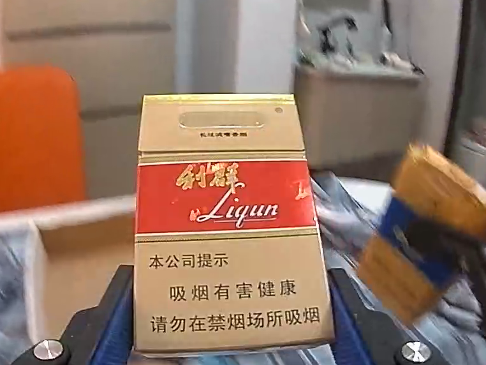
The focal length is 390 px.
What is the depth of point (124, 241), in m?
0.431
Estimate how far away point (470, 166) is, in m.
2.096
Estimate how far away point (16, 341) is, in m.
0.282
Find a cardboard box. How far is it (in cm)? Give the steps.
Pixel: (227, 259)
Edge pixels: (137, 225), (316, 222)
Apparent size = √((316 − 137)² + (225 − 222)²) = 179 px
Real size ≈ 5.5 cm
Depth = focal length × real size ÷ apparent size = 390 × 5.5 ÷ 179 = 12.0 cm
